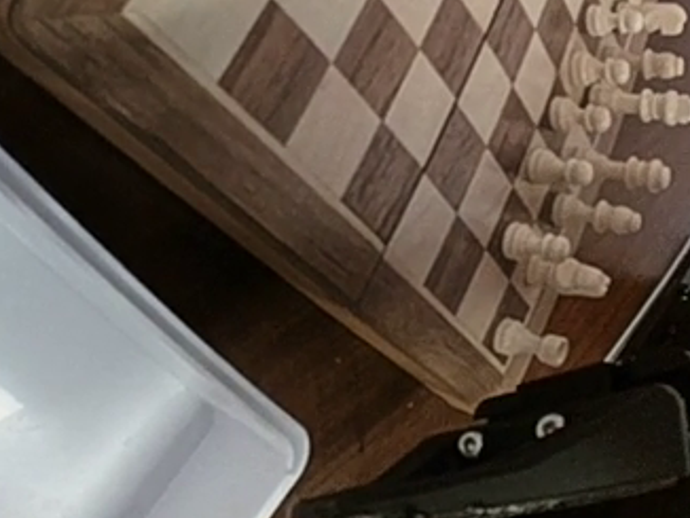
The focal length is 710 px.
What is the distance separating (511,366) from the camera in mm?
332

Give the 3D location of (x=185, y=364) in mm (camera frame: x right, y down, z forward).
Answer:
(-40, 27, 175)

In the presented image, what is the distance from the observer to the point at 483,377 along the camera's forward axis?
0.314 meters

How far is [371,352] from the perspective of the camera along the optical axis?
0.291m

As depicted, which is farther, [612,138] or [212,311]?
[612,138]

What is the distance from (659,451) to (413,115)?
0.475 feet

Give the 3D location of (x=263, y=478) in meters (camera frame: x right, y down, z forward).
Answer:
(-0.023, 0.066, 0.207)

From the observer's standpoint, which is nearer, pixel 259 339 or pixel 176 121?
pixel 176 121

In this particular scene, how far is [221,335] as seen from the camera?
0.756ft

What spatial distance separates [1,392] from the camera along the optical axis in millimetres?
173

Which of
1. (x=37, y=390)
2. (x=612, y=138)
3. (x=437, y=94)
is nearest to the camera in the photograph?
(x=37, y=390)

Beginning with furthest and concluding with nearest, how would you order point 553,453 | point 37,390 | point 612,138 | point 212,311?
1. point 612,138
2. point 212,311
3. point 37,390
4. point 553,453

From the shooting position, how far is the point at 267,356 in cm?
24.8

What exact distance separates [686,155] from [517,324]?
1.167 ft

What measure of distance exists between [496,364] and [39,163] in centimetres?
22.1

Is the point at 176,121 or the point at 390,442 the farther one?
the point at 390,442

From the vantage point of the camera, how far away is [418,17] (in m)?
0.231

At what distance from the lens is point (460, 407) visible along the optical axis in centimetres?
33.8

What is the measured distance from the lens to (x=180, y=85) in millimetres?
171

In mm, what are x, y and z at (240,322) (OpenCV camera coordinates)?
(-35, 21, 235)

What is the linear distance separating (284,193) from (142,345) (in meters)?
0.061

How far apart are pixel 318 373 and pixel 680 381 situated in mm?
147
